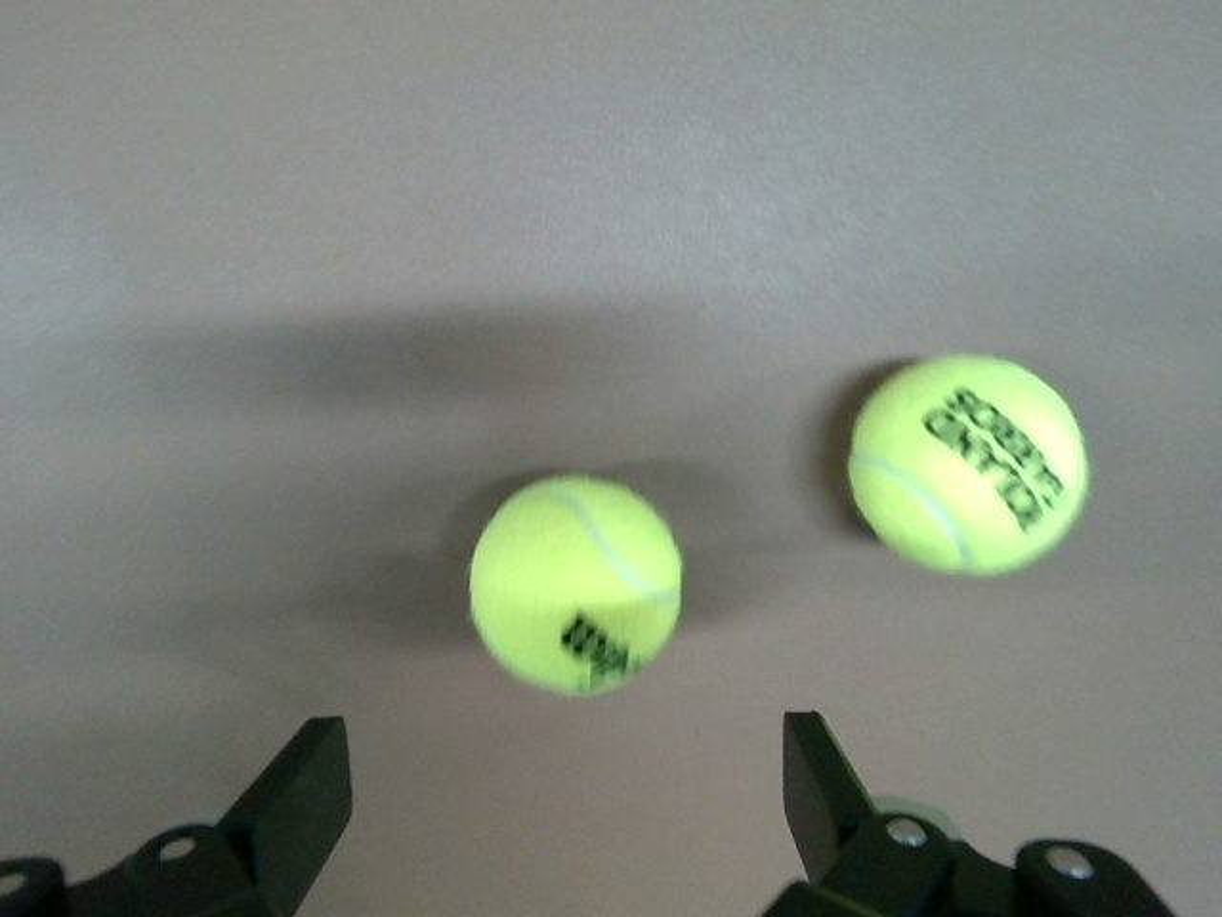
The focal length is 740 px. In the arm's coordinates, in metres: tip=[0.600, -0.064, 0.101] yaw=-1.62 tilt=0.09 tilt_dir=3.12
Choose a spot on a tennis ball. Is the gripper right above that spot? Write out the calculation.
Tennis ball: pixel (575, 562)
Going straight down, the gripper lands at: (575, 634)
Error right in the image ≈ 0.000 m
Error up in the image ≈ 0.020 m
Image right, in the arm's axes = (cos(yaw), sin(yaw)) = (cos(-1.62), sin(-1.62)) = (-0.049, -0.999)
Image up, in the arm's axes = (-sin(yaw), cos(yaw)) = (0.999, -0.049)
Move = error right * image right + error up * image up = 0.000 * (-0.049, -0.999) + 0.020 * (0.999, -0.049) = (0.020, -0.001) m
New position = tip + move = (0.600, -0.064) + (0.020, -0.001) = (0.620, -0.065) m
Distance to move = sqrt(0.020^2 + (-0.001)^2) = 0.02002 m
Lined up (within 0.02 m)? 0.02002 >= 0.02, so no
